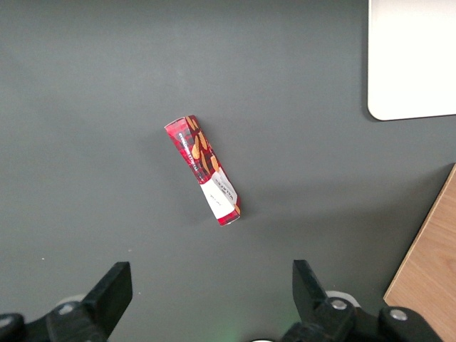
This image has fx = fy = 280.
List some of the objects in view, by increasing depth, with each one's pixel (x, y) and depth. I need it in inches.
1. red snack box: [186, 133]; 19.4 in
2. wooden board: [425, 282]; 21.4 in
3. silver laptop: [412, 63]; 21.8 in

